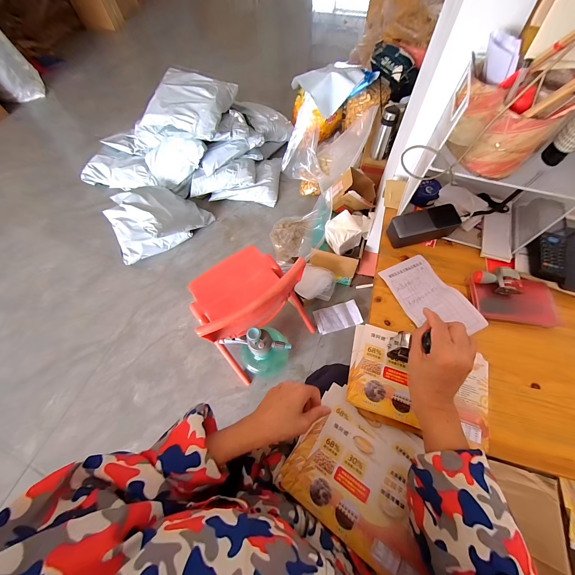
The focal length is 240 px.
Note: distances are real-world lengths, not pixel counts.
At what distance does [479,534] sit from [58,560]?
0.360 metres

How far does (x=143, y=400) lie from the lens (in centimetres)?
87.6

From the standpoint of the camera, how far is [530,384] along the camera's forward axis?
0.402 meters

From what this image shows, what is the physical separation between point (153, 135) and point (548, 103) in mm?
1396

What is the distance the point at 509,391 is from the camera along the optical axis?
40.5cm

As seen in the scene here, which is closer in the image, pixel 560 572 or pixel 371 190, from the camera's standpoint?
pixel 560 572

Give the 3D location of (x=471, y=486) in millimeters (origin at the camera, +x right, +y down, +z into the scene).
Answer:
(200, 217, 264)

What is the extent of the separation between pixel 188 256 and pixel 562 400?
47.25 inches

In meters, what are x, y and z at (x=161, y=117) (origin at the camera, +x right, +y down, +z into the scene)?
(-0.524, -0.704, 1.009)

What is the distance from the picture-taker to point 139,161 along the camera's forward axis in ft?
3.908

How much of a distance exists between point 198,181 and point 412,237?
99.6 centimetres

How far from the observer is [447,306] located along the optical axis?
455mm

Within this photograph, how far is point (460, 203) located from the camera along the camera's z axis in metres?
0.520

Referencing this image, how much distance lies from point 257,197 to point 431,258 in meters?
0.894

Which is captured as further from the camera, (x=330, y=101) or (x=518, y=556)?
(x=330, y=101)

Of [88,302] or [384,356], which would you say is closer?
[384,356]

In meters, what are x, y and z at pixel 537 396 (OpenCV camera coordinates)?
(0.404, 0.177, 0.393)

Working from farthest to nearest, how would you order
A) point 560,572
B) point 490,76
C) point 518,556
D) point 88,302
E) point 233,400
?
point 88,302
point 233,400
point 560,572
point 490,76
point 518,556

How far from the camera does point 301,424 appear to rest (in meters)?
0.343

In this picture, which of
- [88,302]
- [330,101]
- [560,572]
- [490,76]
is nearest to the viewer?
[490,76]

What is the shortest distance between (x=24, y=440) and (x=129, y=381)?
335 mm

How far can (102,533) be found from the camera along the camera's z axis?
0.190 m

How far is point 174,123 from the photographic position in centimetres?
101.3
